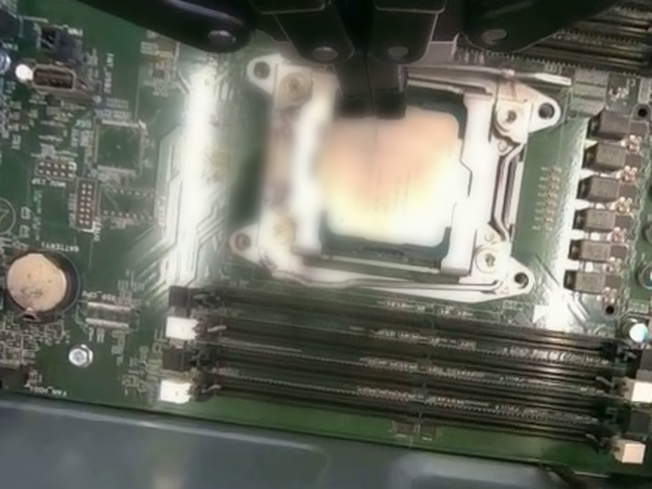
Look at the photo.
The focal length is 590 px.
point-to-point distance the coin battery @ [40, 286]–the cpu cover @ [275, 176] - 87 millimetres
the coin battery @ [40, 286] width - 24 millimetres
